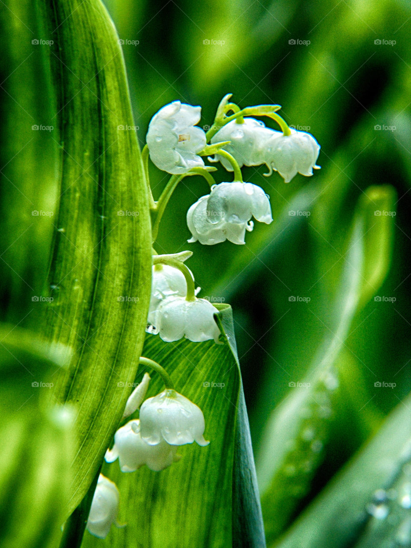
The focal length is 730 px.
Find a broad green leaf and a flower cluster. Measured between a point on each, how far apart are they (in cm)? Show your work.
Broad green leaf: at (323, 376), depth ≈ 11.9 cm
Flower cluster: at (146, 445), depth ≈ 8.0 cm
Difference across the image ≈ 2.6 cm
Depth difference = 11.9 − 8.0 = 3.9 cm
Distance = √(difference across the image² + depth difference²) = √(2.6² + 3.9²) = 4.7 cm
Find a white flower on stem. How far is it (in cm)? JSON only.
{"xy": [227, 212], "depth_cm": 8.1}
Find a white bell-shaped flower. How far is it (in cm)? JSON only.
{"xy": [140, 450], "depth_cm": 8.0}
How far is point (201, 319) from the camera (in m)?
0.081
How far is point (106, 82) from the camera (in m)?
0.067
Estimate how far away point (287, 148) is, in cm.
8.3
